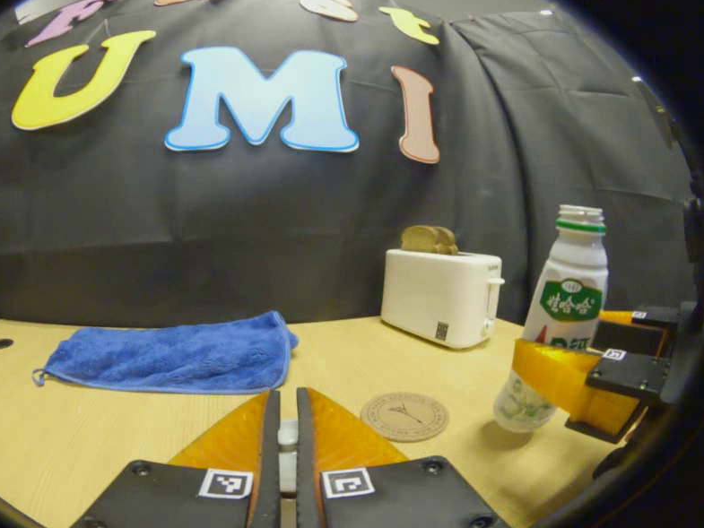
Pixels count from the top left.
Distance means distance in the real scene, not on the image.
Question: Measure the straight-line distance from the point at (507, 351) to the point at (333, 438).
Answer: approx. 47.7 centimeters

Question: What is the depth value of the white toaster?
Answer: approx. 49.1 centimeters

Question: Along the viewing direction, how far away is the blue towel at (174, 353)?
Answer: approx. 31.9 centimeters

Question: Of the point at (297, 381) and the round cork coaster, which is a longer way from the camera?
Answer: the point at (297, 381)

